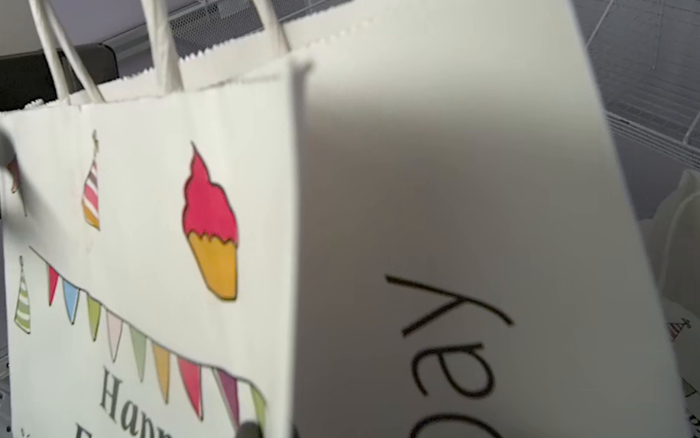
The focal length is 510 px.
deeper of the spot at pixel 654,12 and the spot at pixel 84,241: The spot at pixel 654,12
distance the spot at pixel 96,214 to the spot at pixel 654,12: 25.6 inches
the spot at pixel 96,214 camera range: 5.0 inches
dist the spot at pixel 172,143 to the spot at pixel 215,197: 0.6 inches
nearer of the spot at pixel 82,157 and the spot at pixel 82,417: The spot at pixel 82,157
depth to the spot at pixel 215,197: 3.4 inches
